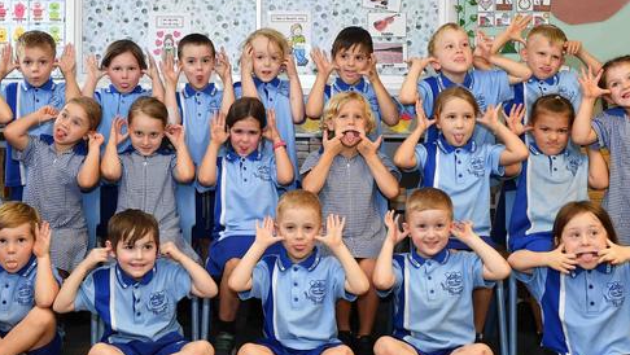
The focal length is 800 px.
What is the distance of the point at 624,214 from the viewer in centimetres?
290

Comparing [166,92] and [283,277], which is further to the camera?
[166,92]

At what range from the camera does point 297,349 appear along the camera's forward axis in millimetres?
2433

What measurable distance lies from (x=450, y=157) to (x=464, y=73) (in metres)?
0.48

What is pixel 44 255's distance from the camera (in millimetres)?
2541

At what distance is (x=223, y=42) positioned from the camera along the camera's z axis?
416cm

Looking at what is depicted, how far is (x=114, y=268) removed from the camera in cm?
250

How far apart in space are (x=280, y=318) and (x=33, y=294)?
830 mm

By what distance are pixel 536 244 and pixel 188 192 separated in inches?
50.7

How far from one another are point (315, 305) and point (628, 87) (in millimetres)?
1394

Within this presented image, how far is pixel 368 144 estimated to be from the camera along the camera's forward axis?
2.80m

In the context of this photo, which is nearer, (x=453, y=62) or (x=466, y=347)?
(x=466, y=347)

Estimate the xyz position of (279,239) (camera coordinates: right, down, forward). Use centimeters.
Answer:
(-11, 19, 244)

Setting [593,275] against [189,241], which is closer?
[593,275]

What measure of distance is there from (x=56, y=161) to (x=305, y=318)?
1171 millimetres

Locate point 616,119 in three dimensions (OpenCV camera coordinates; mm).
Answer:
(1103, -211, 2932)

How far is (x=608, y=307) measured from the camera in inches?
95.6

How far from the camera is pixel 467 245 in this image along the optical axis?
2.67m

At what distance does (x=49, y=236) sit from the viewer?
2566 mm

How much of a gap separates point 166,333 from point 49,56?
142 centimetres

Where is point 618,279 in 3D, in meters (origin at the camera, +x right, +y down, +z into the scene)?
(0.93, 0.31, 2.45)
